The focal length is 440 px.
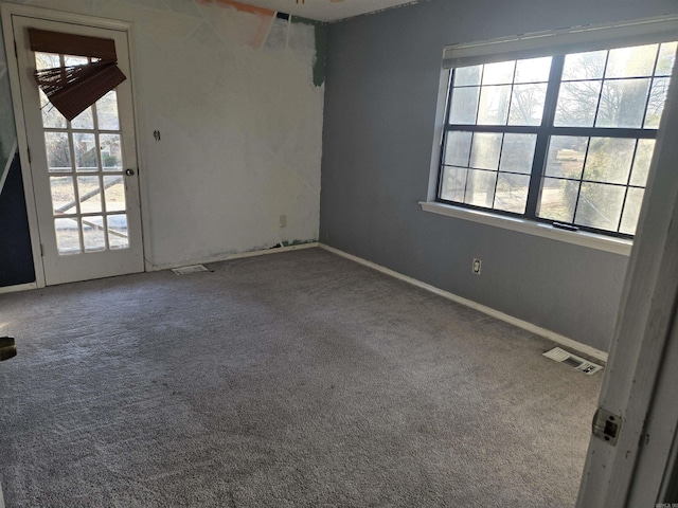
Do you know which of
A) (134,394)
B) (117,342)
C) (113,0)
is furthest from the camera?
(113,0)

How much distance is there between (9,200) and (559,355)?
407cm

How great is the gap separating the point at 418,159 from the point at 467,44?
3.14ft

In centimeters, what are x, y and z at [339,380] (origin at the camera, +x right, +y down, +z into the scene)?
(0, 71, 247)

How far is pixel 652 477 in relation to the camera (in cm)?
55

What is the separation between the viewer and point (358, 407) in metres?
2.24

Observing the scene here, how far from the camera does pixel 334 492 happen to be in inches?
67.4

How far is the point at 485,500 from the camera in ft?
5.59

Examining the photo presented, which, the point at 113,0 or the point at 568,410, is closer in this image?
the point at 568,410

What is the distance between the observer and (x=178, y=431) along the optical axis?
6.62 feet

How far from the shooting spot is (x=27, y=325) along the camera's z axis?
2.96m

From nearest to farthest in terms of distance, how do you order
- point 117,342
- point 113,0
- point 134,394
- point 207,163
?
point 134,394
point 117,342
point 113,0
point 207,163

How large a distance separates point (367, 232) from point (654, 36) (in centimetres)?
274

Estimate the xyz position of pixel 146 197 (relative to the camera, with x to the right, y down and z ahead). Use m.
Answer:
(-1.70, -0.50, 3.91)

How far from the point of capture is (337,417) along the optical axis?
2.16 meters

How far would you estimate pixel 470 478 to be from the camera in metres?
1.80

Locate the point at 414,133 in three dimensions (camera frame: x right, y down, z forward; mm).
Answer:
(660, -1047, 3854)

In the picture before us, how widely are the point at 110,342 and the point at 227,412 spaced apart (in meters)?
1.13

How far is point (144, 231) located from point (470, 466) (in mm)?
3310

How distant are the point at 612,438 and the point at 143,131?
399 cm

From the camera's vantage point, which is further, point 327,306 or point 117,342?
point 327,306

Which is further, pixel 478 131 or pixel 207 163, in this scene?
pixel 207 163

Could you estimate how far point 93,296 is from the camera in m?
3.48
